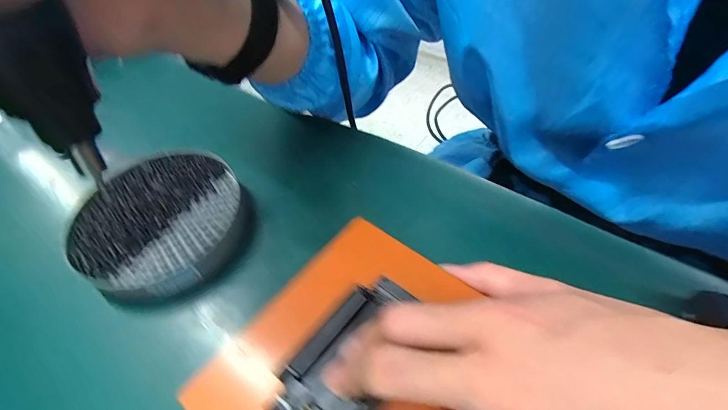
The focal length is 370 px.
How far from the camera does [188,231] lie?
0.834ft

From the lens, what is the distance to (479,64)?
0.252 m

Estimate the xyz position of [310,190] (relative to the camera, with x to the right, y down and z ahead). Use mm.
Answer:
(-40, -11, 280)

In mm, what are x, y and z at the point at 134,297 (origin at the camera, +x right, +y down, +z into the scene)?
(-143, 58, 233)

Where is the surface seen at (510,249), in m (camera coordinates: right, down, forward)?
(0.095, 0.029, 0.243)

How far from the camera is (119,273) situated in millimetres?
236

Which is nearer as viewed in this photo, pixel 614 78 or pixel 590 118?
pixel 614 78

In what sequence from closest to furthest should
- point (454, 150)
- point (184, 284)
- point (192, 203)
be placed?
point (184, 284)
point (192, 203)
point (454, 150)

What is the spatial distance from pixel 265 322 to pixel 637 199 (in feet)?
0.876

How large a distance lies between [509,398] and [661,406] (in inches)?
1.92

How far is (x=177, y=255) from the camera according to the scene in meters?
0.243

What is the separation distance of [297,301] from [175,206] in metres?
0.125

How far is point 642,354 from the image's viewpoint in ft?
0.438

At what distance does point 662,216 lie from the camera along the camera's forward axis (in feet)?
0.847

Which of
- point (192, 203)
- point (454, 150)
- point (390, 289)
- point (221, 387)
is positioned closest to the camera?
point (221, 387)

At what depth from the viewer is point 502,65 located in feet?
0.806

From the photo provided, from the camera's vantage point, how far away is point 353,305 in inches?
8.13

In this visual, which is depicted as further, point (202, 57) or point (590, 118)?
point (590, 118)

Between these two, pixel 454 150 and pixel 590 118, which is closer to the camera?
pixel 590 118

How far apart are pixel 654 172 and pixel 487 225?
115 mm

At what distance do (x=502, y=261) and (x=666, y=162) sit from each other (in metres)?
0.124

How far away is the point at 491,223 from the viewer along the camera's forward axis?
10.05 inches
